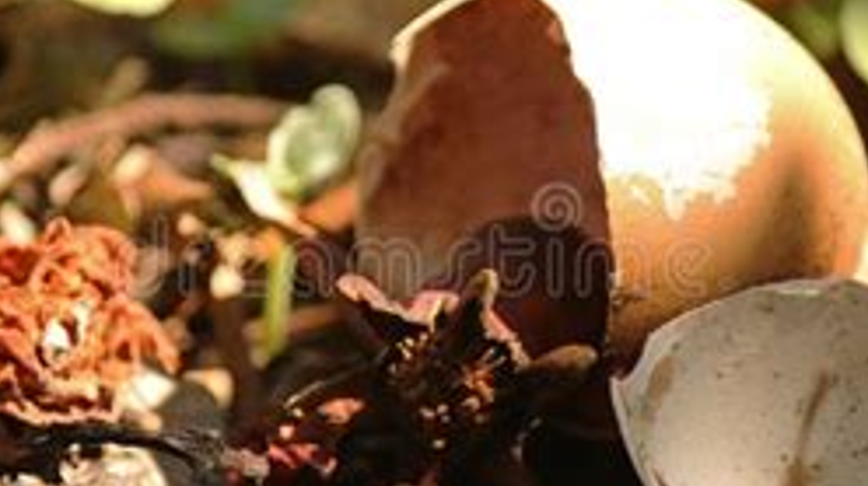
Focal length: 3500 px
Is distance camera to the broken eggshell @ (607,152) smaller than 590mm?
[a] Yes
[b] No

[a] Yes

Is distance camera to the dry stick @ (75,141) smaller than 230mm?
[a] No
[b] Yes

[a] No

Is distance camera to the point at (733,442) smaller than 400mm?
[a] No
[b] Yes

[b] Yes

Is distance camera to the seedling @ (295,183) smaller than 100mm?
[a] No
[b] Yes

[a] No

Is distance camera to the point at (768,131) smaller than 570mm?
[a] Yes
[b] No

[a] Yes

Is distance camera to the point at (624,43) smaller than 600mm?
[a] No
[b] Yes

[b] Yes

